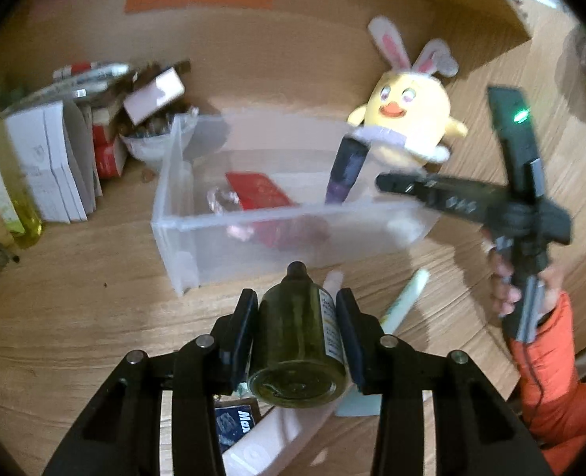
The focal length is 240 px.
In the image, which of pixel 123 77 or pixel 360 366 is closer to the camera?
pixel 360 366

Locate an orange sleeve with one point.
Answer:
[546,358]

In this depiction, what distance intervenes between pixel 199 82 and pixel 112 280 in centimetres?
28.5

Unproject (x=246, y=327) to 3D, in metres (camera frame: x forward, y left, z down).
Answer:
(0.089, 0.018, 0.035)

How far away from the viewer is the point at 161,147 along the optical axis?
23.5 cm

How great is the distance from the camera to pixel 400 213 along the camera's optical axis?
185mm

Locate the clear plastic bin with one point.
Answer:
(258,214)

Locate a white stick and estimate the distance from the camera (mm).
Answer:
(406, 299), 192 mm

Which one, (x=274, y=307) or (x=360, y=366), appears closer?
(x=360, y=366)

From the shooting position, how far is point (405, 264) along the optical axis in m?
0.239

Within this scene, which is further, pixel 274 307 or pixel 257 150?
pixel 257 150

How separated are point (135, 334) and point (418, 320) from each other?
0.236 meters

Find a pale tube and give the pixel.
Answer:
(258, 453)

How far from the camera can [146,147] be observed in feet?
0.742

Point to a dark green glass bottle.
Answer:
[298, 335]

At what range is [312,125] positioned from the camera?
26.7 cm

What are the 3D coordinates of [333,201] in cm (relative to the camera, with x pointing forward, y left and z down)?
(23.7, -4.0, -3.6)

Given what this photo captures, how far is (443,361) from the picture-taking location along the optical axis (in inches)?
2.63

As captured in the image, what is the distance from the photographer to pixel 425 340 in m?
0.179

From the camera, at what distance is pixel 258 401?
0.426 ft

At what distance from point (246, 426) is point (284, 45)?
17.13 inches

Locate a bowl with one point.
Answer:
(148, 149)

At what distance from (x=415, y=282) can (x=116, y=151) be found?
35.3 cm
